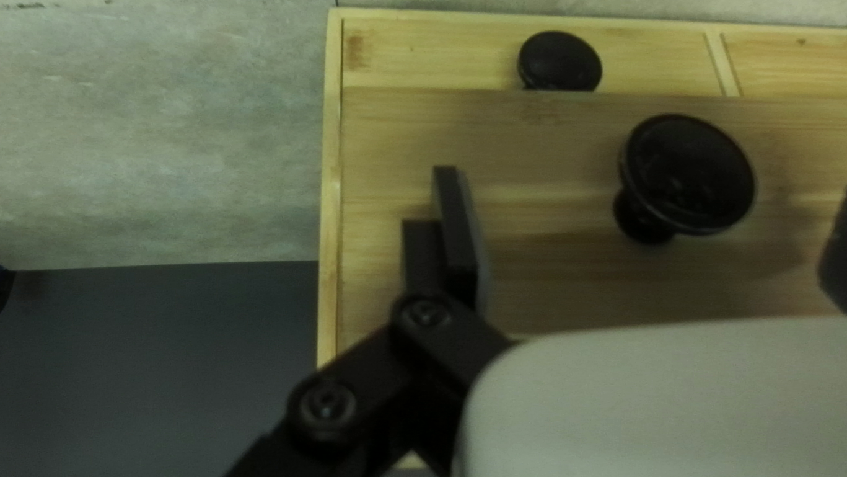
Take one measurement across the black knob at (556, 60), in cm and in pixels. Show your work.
Physical span ≈ 3.1 cm
Opposite edges: (518, 59), (600, 62)
Span in the image = sqrt((600 - 518)^2 + (62 - 59)^2) = 82 px
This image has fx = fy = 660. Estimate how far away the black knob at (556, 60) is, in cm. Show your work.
Distance = focal length * physical span / span in the image = 660 * 3.1 / 82 = 25.0 cm
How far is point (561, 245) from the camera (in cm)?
18.7
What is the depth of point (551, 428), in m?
0.071
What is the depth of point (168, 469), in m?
0.522
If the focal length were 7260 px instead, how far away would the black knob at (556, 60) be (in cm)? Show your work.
Distance = focal length * physical span / span in the image = 7260 * 3.1 / 82 = 274.5 cm
